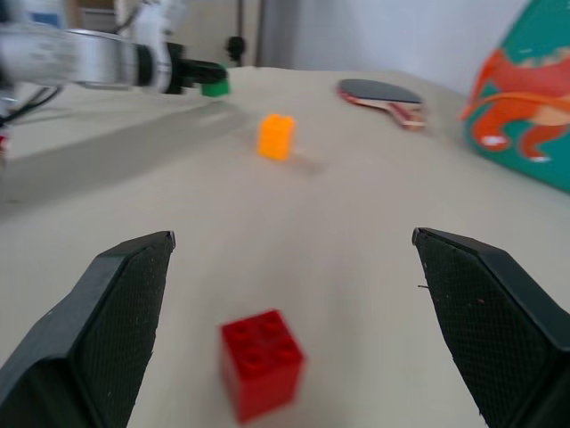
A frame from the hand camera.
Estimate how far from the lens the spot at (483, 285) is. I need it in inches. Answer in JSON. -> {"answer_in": 2.8}
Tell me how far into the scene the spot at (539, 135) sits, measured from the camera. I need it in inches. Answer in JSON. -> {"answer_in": 16.2}
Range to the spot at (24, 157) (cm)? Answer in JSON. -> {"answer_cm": 33.6}
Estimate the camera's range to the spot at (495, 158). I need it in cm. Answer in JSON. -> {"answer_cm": 45.2}
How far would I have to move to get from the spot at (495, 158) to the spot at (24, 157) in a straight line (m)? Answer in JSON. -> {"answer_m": 0.539}
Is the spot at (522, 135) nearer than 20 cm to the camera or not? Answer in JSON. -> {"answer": false}
